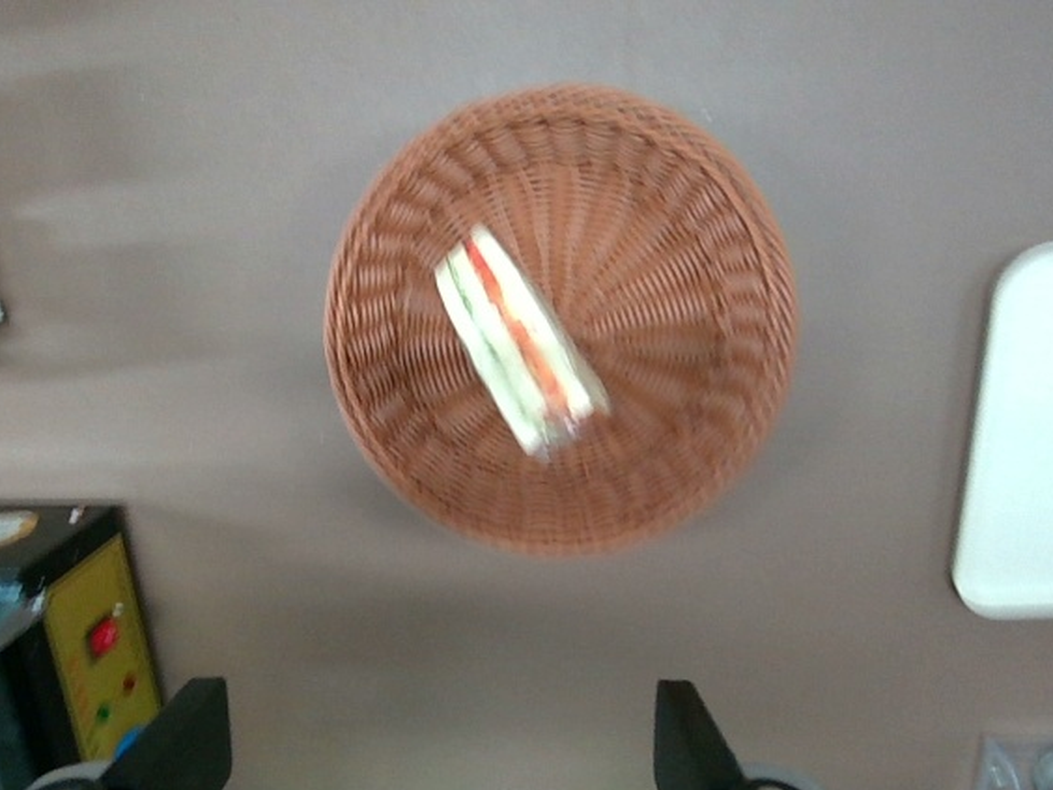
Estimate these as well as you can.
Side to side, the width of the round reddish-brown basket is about 0.29 metres.
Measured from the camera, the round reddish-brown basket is 0.46 metres away.
